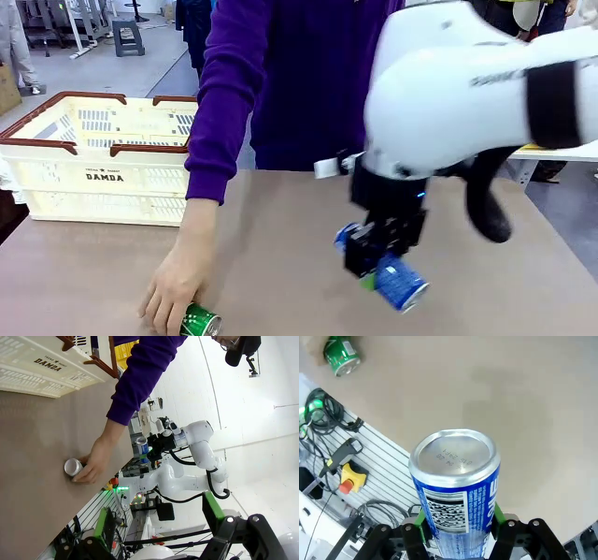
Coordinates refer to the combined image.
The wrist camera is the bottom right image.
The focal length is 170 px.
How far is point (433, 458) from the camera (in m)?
0.086
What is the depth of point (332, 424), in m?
0.370
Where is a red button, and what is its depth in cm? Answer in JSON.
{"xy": [345, 488], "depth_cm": 41.2}
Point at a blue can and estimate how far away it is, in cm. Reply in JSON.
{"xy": [456, 485], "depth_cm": 7.4}
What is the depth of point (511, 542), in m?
0.078
